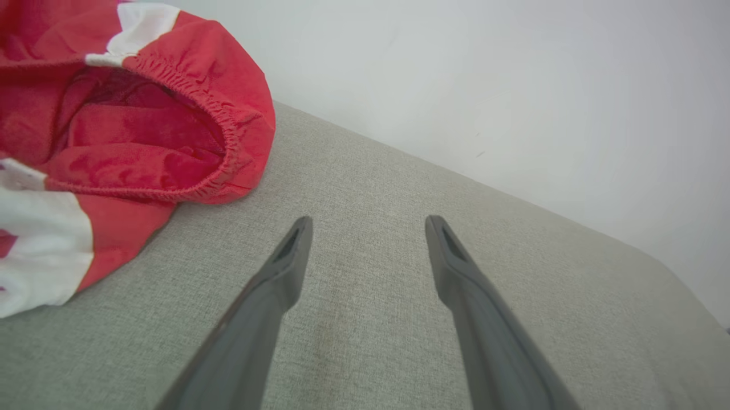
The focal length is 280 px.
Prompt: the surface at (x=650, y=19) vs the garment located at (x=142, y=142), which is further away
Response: the surface at (x=650, y=19)

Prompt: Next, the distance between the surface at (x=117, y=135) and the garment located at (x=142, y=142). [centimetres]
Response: 1.5 centimetres

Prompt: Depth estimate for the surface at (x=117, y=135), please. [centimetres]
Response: 18.3 centimetres

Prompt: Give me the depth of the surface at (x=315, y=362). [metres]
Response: 0.168 metres

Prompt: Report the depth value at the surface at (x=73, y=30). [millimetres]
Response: 163 millimetres

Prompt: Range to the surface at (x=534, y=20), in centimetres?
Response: 45.3 centimetres

